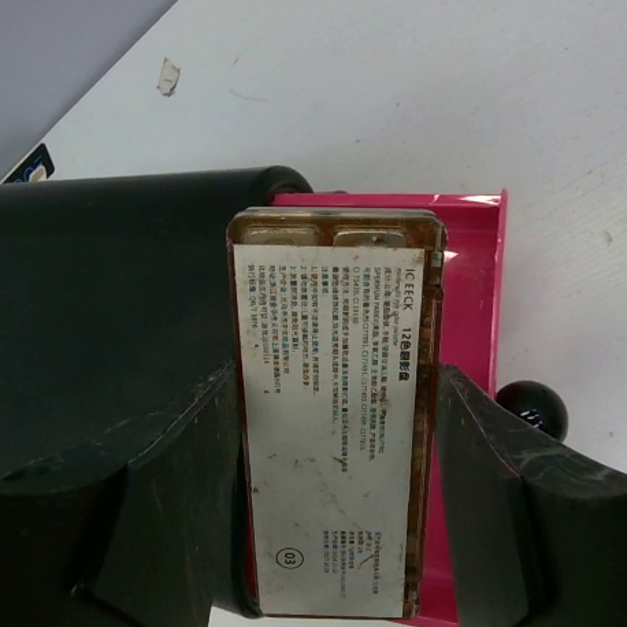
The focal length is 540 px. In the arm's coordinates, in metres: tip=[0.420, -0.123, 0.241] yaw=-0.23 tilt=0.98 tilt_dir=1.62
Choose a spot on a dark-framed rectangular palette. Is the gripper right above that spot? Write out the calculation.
Dark-framed rectangular palette: pixel (329, 325)
Going straight down, the gripper lands at: (338, 376)
Offset right in the picture ≈ 0.004 m
Offset up in the picture ≈ 0.014 m
Picture right, in the arm's axes = (cos(yaw), sin(yaw)) = (cos(-0.23), sin(-0.23)) = (0.974, -0.228)
Picture up, in the arm's axes = (-sin(yaw), cos(yaw)) = (0.228, 0.974)
Move = offset right × picture right + offset up × picture up = 0.004 × (0.974, -0.228) + 0.014 × (0.228, 0.974) = (0.007, 0.013) m
Goal = tip + move = (0.420, -0.123) + (0.007, 0.013) = (0.427, -0.110) m
Length of the move = √(0.007² + 0.013²) = 0.015 m
Lined up (within 0.02 m)? 0.015 < 0.02, so yes
